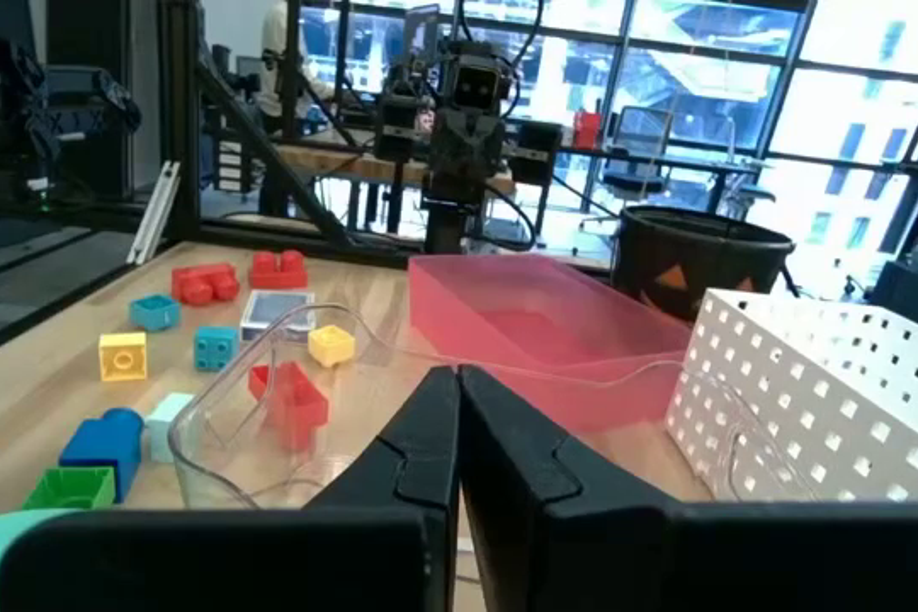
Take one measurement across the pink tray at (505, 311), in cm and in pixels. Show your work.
Real size: about 27.5 cm
Opposite edges: (410, 269), (668, 398)
Size in the image = sqrt((668 - 410)^2 + (398 - 269)^2) = 288 px
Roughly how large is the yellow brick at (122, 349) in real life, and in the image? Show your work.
Real size: about 3.6 cm
Opposite edges: (121, 333), (125, 379)
Size in the image = sqrt((125 - 121)^2 + (379 - 333)^2) = 46 px
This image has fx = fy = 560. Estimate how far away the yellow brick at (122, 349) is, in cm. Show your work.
Depth = focal length * real size / size in the image = 560 * 3.6 / 46 = 43.8 cm
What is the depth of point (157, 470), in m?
0.34
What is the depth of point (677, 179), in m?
3.73
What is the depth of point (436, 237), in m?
0.75
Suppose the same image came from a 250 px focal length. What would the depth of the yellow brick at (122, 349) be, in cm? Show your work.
Depth = focal length * real size / size in the image = 250 * 3.6 / 46 = 19.6 cm
